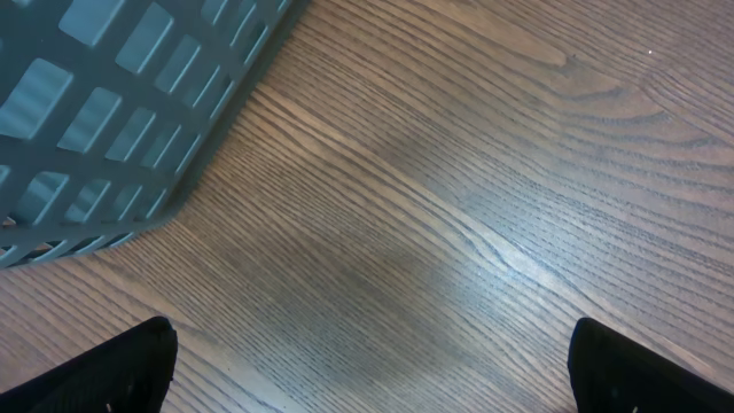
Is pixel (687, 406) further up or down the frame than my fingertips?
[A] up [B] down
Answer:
B
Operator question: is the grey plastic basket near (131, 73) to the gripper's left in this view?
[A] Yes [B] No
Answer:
A
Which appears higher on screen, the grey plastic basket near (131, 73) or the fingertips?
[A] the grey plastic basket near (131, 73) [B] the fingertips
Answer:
A
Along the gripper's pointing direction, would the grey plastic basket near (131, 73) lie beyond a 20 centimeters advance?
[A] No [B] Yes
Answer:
A
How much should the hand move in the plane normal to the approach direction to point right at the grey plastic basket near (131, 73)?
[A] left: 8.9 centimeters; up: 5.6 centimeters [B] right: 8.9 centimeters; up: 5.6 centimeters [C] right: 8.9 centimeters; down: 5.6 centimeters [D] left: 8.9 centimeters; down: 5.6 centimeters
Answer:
A
